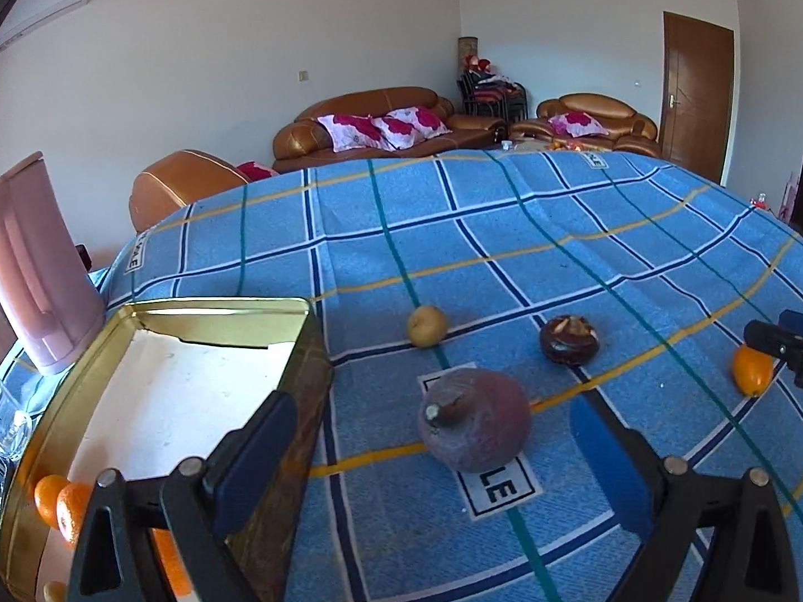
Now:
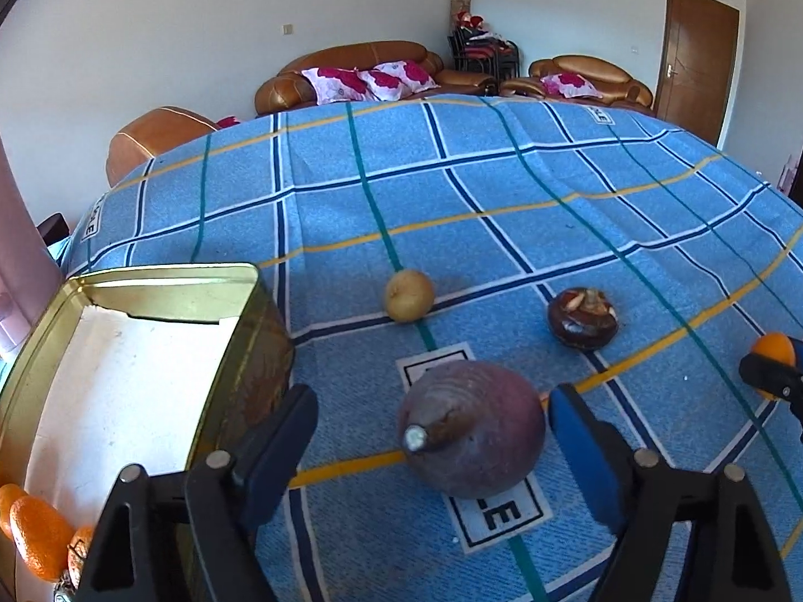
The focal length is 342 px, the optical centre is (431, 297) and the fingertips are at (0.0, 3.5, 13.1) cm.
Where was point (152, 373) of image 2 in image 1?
[207, 388]
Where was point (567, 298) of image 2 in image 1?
[555, 323]
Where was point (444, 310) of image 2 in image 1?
[456, 337]
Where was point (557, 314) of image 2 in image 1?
[547, 337]
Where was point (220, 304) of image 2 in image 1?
[271, 332]
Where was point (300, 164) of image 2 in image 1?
[329, 215]
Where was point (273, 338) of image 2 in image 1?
[318, 361]
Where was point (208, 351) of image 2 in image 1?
[261, 371]
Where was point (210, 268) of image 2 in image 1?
[261, 301]
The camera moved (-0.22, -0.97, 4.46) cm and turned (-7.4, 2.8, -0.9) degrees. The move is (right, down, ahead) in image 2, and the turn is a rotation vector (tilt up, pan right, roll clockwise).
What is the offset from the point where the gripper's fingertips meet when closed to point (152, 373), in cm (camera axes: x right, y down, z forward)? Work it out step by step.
In image 1: (207, 388)
Lens distortion: too large to triangulate
Estimated depth ≈ 14.5 cm
Right of the camera ≈ -16.1 cm
Down from the camera ≈ 4.4 cm
Offset = (right, down, depth) - fingertips = (-16.1, 4.4, 14.5) - (0.0, 3.5, 13.1) = (-16.1, 0.9, 1.4) cm
If I closed now, would that point be between the fingertips? no
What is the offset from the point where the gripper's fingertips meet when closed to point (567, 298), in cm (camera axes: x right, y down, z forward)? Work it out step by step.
In image 1: (555, 323)
Lens distortion: small
Corrected for the turn = (555, 323) rotated by (7.4, -2.8, 0.9) degrees = (536, 280)
Shift in x = 536 - 567 = -31 px
Pixels from centre = 536 - 431 = 105 px
Depth = (focal length · move right - pixels from centre · move ahead) / shift = (342 · (-0.22) - 105 · 4.46) / (-31) = (-75.24 - 468.3) / (-31) = -543.54 / (-31) = 17.5 cm
Right of the camera ≈ 7.4 cm
Down from the camera ≈ 0.0 cm
Offset = (right, down, depth) - fingertips = (7.4, 0.0, 17.5) - (0.0, 3.5, 13.1) = (7.4, -3.5, 4.4) cm
If I closed now, would that point be between the fingertips? no
